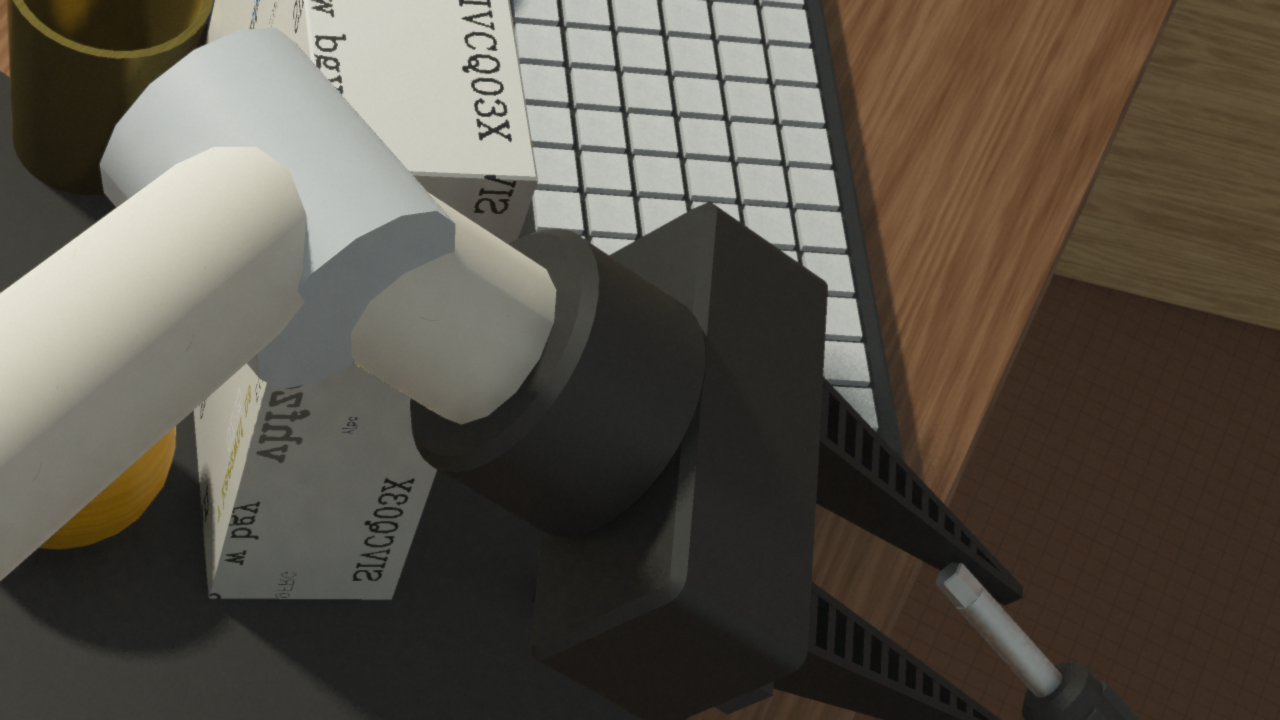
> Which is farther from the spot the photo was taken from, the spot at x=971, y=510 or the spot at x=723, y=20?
the spot at x=971, y=510
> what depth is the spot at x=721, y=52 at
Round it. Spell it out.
one hundred twenty centimetres
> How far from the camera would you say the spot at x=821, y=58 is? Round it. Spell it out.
one hundred twenty-one centimetres
